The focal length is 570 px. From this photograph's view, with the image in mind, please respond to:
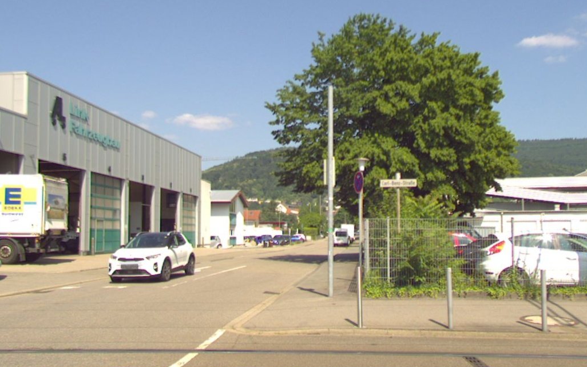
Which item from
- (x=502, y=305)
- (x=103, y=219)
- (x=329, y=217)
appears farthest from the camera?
(x=103, y=219)

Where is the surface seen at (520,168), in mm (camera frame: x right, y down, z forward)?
(11376, -730, 28871)

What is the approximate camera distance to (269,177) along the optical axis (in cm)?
3083

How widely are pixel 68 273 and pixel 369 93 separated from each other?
17.6 metres

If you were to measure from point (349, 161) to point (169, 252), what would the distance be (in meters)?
10.8

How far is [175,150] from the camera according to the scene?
47.8 meters

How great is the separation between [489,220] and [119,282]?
37433 millimetres

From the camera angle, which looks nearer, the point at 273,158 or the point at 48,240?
the point at 48,240

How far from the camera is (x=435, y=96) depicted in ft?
86.6

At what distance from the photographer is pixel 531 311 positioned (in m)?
10.3

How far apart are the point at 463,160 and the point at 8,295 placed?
2122cm

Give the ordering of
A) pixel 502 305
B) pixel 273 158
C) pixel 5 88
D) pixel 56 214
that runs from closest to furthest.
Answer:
pixel 502 305 → pixel 56 214 → pixel 5 88 → pixel 273 158

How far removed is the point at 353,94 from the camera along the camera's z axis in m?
27.9

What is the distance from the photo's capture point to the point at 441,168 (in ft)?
94.1

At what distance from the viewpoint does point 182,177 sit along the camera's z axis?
49.5 m

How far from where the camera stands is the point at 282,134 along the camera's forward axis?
29.3 meters

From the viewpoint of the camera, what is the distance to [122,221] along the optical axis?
122 ft

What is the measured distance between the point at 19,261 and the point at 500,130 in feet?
70.6

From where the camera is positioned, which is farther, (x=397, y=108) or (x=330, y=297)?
(x=397, y=108)

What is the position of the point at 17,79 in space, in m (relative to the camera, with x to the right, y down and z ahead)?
(-12.98, -4.71, 26.78)

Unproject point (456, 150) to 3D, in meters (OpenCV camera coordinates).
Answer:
(8.23, -1.58, 29.04)

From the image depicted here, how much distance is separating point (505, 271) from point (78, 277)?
14.2 m

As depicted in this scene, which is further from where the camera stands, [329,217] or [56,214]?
[56,214]
